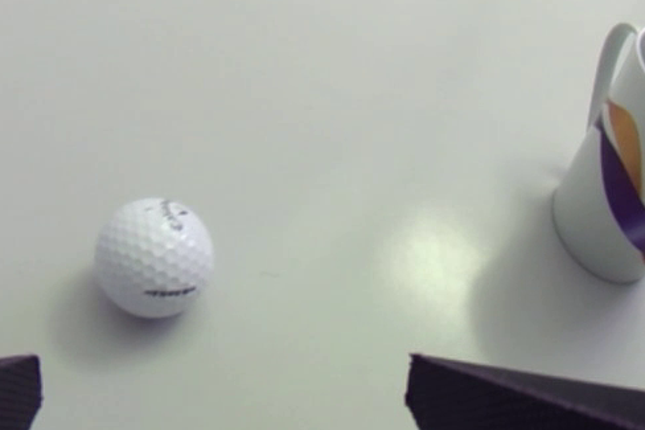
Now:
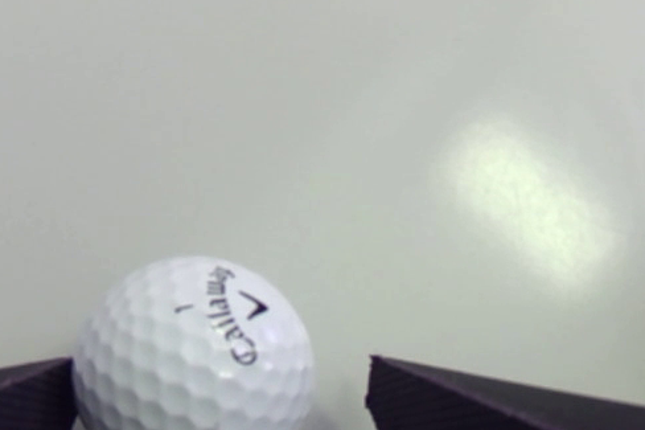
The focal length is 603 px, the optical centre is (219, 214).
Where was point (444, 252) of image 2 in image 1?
[294, 217]
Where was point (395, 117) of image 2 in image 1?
[268, 150]
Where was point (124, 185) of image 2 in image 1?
[115, 186]
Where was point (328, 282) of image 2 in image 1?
[227, 232]
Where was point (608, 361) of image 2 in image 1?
[404, 277]
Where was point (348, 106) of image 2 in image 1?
[240, 145]
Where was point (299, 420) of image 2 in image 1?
[204, 268]
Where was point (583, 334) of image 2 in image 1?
[385, 261]
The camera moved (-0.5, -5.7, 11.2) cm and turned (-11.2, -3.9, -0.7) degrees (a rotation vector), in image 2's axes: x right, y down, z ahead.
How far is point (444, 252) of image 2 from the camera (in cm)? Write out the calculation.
Match in image 1: (294, 217)
Lens distortion: too large to triangulate
Estimated depth ≈ 13.7 cm
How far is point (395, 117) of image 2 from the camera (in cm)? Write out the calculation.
Match in image 1: (268, 150)
Lens distortion: too large to triangulate
Estimated depth ≈ 15.1 cm
